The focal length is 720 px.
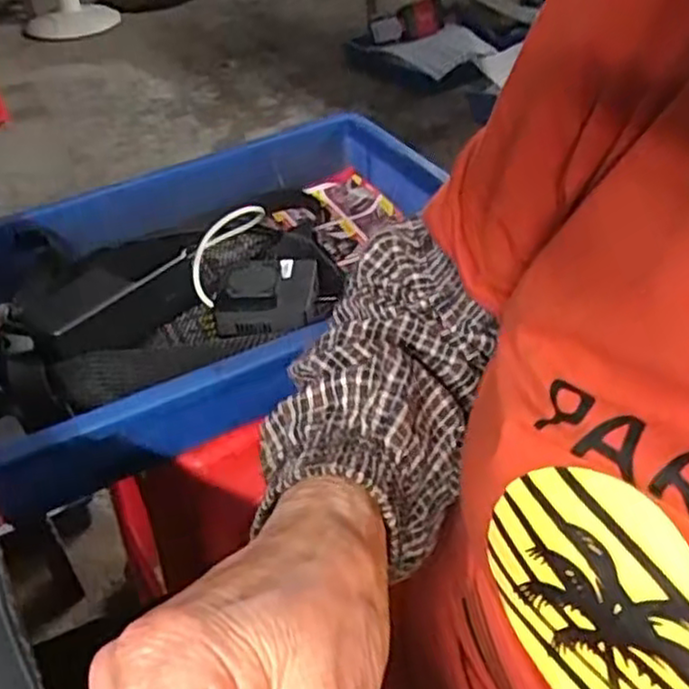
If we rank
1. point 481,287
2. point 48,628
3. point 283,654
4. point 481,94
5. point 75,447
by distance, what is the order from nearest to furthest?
point 283,654 < point 481,287 < point 75,447 < point 48,628 < point 481,94

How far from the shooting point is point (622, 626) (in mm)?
204

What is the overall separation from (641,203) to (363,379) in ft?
0.38

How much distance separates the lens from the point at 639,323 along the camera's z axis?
20.6 centimetres

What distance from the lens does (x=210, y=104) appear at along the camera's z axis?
8.040 feet

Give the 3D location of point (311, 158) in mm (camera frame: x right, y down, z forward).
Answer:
(-33, -185, 721)

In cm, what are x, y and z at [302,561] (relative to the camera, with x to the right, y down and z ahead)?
(-1.1, 5.9, 19.7)

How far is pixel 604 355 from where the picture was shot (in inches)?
8.49

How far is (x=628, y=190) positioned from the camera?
0.679 feet

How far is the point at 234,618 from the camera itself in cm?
17.5

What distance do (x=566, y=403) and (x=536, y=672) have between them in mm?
95

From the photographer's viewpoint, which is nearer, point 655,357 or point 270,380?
point 655,357

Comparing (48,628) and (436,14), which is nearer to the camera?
(48,628)

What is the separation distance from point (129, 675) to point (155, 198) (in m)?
0.56

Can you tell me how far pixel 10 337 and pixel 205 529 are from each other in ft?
1.53

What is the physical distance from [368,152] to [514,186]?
1.605 ft

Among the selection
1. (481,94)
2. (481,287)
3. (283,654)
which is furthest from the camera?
(481,94)

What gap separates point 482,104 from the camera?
2229mm

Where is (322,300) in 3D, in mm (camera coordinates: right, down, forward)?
(-18, -36, 598)

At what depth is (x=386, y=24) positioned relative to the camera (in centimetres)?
241.6

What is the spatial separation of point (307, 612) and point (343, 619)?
0.01 metres

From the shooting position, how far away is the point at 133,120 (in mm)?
2327

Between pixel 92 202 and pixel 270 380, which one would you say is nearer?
pixel 270 380
